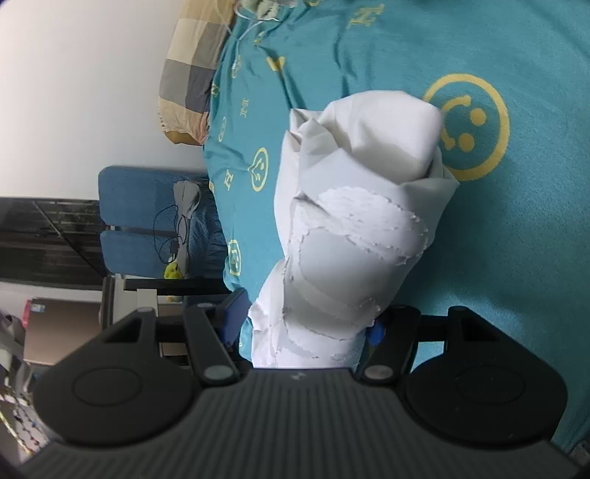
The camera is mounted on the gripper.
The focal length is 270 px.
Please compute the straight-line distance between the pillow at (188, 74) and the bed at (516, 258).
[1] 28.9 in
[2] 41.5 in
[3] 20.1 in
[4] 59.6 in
2
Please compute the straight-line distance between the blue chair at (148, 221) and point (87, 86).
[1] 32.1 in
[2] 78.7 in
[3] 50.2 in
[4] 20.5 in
1
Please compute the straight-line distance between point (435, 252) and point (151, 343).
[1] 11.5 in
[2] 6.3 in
2
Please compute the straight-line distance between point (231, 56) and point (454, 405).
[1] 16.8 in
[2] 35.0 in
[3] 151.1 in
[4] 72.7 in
2
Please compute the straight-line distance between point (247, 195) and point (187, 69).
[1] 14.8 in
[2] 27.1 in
2
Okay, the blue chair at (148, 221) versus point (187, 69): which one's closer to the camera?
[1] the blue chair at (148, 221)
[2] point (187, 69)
2
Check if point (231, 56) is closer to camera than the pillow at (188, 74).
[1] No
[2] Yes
2
